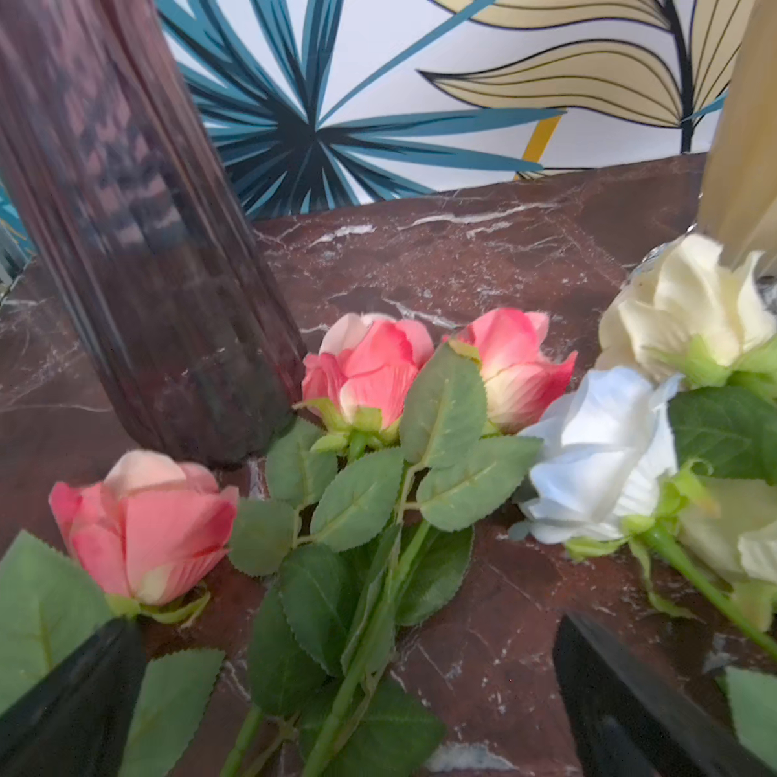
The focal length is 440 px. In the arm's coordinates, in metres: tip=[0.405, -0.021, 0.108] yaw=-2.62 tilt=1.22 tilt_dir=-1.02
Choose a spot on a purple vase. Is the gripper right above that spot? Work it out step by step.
Purple vase: pixel (143, 256)
Going straight down, the gripper lands at: (366, 706)
Error right in the image ~ -0.068 m
Error up in the image ~ 0.104 m
Image right, in the arm's axes = (cos(yaw), sin(yaw)) = (cos(-2.62), sin(-2.62)) = (-0.867, -0.498)
Image up, in the arm's axes = (-sin(yaw), cos(yaw)) = (0.498, -0.867)
Move = error right * image right + error up * image up = -0.068 * (-0.867, -0.498) + 0.104 * (0.498, -0.867) = (0.111, -0.056) m
Goal = tip + move = (0.405, -0.021) + (0.111, -0.056) = (0.516, -0.077) m
Length of the move = sqrt(0.111**2 + (-0.056)**2) = 0.124 m
Lined up (within 0.02 m)? 0.124 >= 0.02, so no
